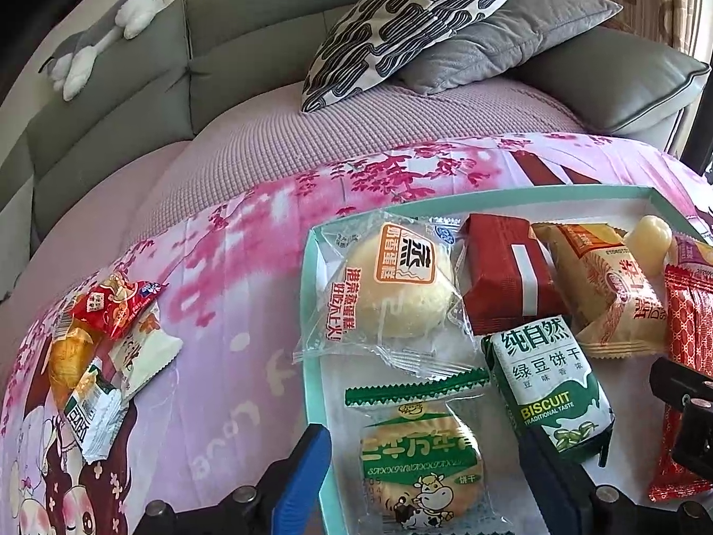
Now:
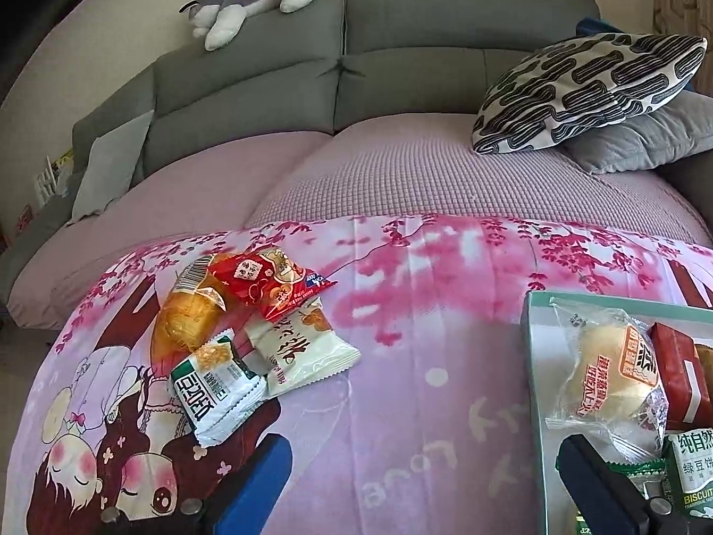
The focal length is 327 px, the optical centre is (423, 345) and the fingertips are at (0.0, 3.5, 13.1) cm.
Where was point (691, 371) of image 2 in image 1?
[523, 255]
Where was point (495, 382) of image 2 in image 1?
[292, 331]
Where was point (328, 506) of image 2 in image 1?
[175, 486]
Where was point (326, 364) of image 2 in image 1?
[154, 360]
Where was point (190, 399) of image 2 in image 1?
[75, 427]
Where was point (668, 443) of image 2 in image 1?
[489, 346]
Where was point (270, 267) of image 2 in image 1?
[110, 292]
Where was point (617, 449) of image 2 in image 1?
[398, 368]
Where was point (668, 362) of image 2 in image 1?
[486, 252]
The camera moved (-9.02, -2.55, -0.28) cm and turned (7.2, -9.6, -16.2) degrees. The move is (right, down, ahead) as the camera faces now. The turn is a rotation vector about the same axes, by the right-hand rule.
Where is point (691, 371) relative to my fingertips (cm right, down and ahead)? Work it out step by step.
In image 1: (523, 255)
Lens distortion: too large to triangulate
Estimated depth: about 16.6 cm
Right of the camera: about 18.3 cm
Down from the camera: about 1.8 cm
Offset = (right, down, depth) - fingertips = (18.3, 1.8, 16.6) - (0.0, 3.5, 13.1) = (18.3, -1.7, 3.5) cm
Between the fingers? no
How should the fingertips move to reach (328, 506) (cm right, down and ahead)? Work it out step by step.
In image 1: (175, 486)
Lens distortion: too large to triangulate
Estimated depth: about 15.4 cm
Right of the camera: about -5.0 cm
Down from the camera: about 8.6 cm
Offset = (right, down, depth) - fingertips = (-5.0, 8.6, 15.4) - (0.0, 3.5, 13.1) = (-5.0, 5.1, 2.3) cm
Between the fingers? no
